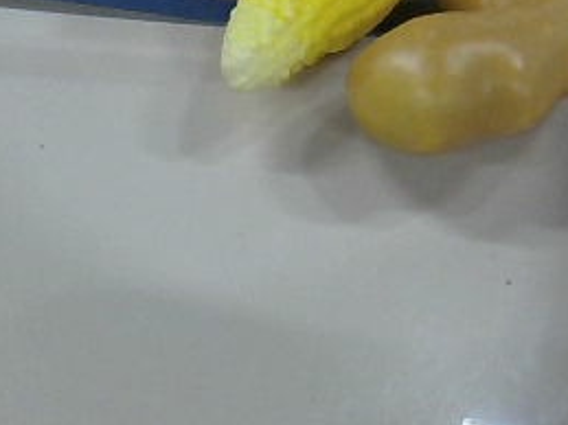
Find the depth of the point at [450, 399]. 23.0 cm
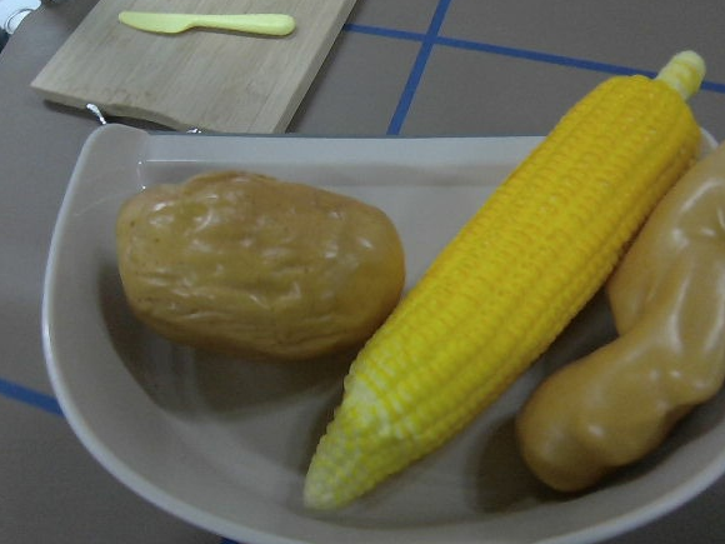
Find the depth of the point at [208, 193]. 18.9 cm
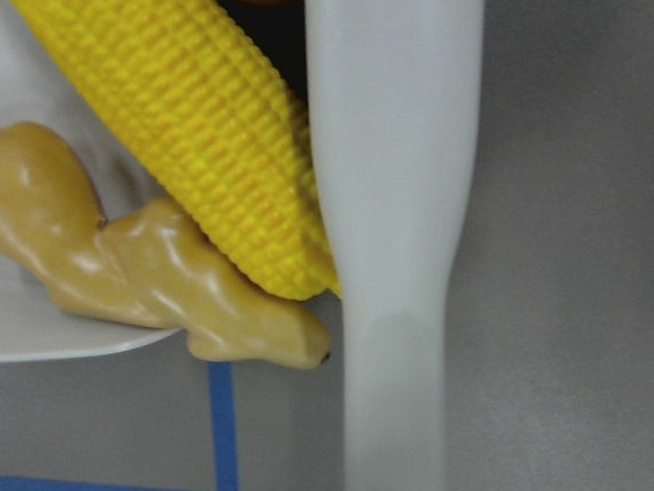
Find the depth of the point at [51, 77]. 18.9 cm
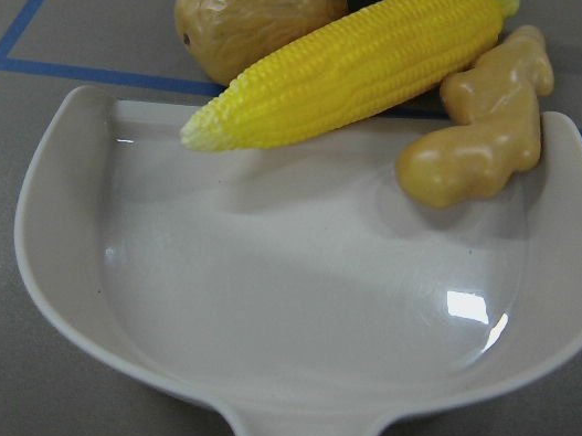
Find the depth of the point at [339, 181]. 24.6 cm
